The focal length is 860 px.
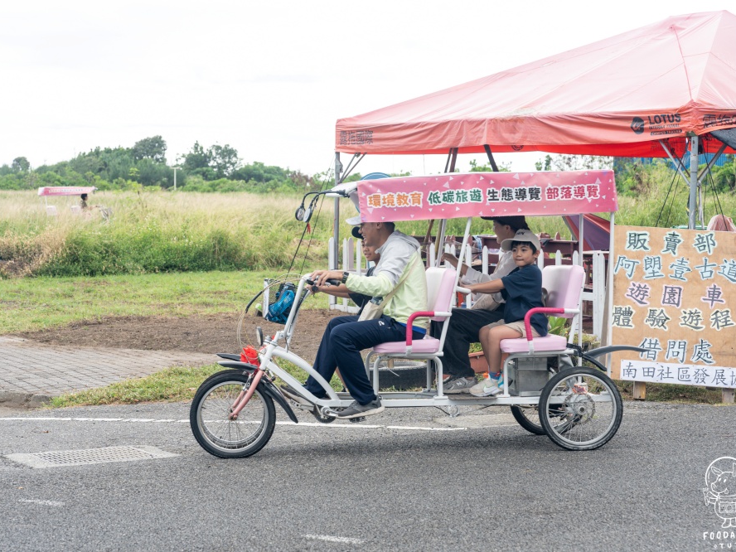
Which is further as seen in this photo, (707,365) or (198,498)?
(707,365)

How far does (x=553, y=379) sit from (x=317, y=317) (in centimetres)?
739

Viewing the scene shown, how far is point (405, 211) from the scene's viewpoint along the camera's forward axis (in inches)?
243

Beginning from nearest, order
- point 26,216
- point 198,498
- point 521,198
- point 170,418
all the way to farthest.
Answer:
point 198,498, point 521,198, point 170,418, point 26,216

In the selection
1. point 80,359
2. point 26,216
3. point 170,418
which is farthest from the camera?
point 26,216

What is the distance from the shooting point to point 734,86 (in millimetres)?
9095

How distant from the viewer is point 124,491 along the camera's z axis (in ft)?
17.0

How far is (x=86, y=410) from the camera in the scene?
7848mm

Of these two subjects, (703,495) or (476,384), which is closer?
(703,495)

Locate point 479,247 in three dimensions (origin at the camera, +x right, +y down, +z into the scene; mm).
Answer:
(1566, -402, 12161)

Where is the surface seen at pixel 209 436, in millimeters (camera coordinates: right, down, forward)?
(-1091, 1102, 5928)

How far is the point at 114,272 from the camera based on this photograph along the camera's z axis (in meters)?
19.5

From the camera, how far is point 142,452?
620 centimetres

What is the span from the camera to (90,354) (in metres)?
10.4

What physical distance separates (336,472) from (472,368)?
1503 mm

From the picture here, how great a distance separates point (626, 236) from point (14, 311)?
9953 mm

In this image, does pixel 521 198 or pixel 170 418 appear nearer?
pixel 521 198

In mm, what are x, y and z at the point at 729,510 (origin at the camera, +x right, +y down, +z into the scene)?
(2016, 1309, 4842)

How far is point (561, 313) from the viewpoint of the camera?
20.8ft

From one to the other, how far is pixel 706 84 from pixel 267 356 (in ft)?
19.2

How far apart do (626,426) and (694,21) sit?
6.55m

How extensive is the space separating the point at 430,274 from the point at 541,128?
3.58 meters

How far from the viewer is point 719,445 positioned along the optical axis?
6.25 metres
